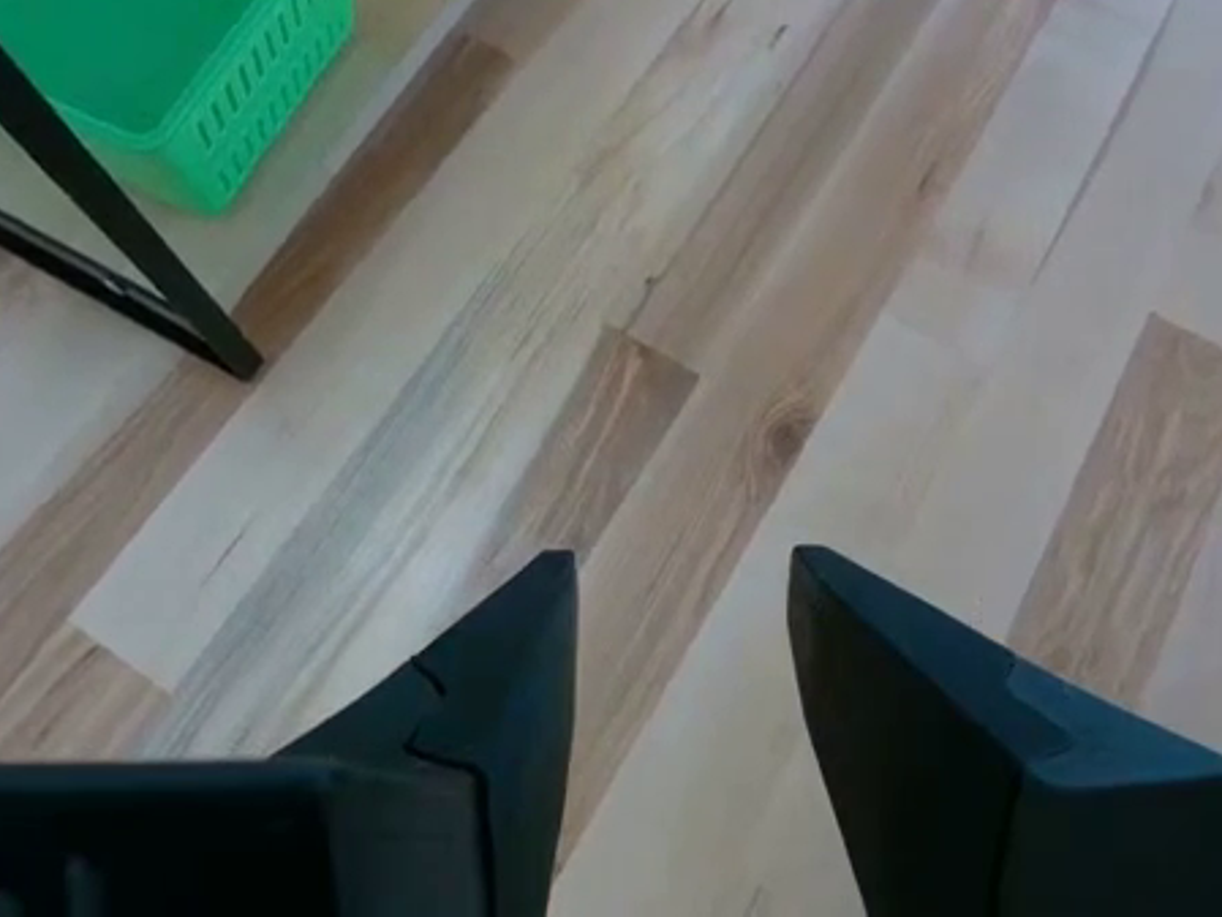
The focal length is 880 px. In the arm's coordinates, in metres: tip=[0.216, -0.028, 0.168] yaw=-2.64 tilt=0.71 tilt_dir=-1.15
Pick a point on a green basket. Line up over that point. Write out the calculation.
Green basket: pixel (175, 34)
Spot straight below the gripper: (598, 700)
Offset right in the image ≈ -0.160 m
Offset up in the image ≈ 0.237 m
Image right, in the arm's axes = (cos(yaw), sin(yaw)) = (cos(-2.64), sin(-2.64)) = (-0.877, -0.481)
Image up, in the arm's axes = (-sin(yaw), cos(yaw)) = (0.481, -0.877)
Move = offset right · image right + offset up · image up = -0.160 · (-0.877, -0.481) + 0.237 · (0.481, -0.877) = (0.254, -0.131) m
Goal = tip + move = (0.216, -0.028) + (0.254, -0.131) = (0.470, -0.159) m
Distance to move = √(0.254² + (-0.131)²) = 0.286 m
Lined up before moving (within 0.02 m)? 0.286 ≥ 0.02, so no
